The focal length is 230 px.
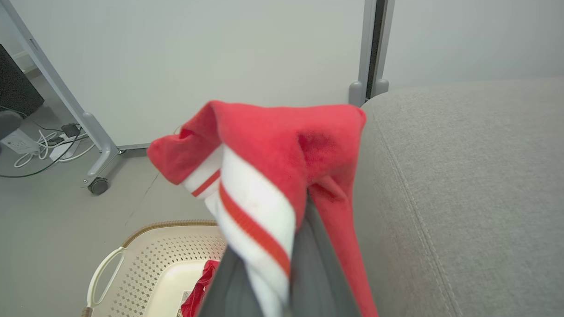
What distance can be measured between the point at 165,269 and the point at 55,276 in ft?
1.15

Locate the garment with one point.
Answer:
(275, 143)

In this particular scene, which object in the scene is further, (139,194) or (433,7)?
(139,194)

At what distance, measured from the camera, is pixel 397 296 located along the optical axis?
0.744ft

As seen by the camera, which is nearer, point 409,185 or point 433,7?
point 409,185

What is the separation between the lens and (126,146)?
0.90 m

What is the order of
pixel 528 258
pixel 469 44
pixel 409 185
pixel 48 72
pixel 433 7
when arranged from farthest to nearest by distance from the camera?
pixel 48 72 → pixel 469 44 → pixel 433 7 → pixel 409 185 → pixel 528 258

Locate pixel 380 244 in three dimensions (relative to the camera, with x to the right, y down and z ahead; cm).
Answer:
(12.0, 10.6, 27.7)

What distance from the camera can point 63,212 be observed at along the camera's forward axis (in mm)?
771

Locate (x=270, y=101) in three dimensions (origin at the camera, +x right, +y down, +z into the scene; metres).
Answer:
(-0.039, -0.189, 0.749)

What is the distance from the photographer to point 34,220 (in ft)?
2.49

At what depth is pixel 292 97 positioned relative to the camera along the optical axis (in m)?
0.74

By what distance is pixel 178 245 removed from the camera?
0.52 meters

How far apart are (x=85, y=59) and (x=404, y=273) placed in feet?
3.12

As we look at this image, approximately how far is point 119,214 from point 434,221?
86.2 cm

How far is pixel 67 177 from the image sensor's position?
924 mm

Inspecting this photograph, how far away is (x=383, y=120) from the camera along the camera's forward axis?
0.37 meters

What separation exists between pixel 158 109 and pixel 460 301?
88.6cm
